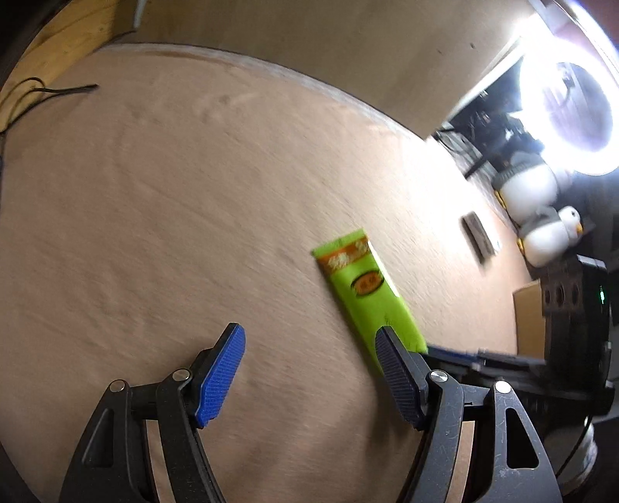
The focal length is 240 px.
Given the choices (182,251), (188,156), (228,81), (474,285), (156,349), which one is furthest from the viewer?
(474,285)

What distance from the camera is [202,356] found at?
0.08m

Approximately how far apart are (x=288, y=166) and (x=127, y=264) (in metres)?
0.14

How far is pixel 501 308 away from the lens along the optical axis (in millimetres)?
275

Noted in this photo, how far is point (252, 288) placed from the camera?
0.464 feet

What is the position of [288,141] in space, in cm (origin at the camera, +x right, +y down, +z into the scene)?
(-2.1, -11.2, 19.8)

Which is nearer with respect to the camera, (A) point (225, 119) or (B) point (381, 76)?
(A) point (225, 119)

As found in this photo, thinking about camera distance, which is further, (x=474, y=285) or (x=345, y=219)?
(x=474, y=285)

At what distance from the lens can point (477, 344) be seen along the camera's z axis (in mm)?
219

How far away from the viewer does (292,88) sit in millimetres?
239

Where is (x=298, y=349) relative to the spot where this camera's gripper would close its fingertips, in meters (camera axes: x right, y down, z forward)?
(-0.007, 0.017, 0.009)

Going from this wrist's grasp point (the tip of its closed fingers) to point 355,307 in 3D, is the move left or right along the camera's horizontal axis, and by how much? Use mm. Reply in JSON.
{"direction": "right", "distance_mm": 31}

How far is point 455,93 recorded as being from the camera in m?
0.26

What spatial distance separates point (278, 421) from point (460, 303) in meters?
0.22

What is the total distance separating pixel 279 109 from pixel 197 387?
25.1cm

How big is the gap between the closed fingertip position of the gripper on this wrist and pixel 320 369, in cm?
3.4

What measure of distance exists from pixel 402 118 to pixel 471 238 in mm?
222

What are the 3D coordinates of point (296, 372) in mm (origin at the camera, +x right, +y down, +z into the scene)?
(-8, 66, 134)

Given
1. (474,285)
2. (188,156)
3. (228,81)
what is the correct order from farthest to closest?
(474,285) → (228,81) → (188,156)

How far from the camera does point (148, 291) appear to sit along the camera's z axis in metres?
0.11

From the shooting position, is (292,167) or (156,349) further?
(292,167)

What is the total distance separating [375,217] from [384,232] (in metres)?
0.02

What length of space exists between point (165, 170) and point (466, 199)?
41.6cm

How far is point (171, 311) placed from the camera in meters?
0.12

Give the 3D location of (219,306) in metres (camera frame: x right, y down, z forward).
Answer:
(-0.053, 0.024, 0.129)

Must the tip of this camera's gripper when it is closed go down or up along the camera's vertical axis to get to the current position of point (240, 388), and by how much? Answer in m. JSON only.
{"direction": "down", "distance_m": 0.035}

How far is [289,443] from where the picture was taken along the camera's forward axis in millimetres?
115
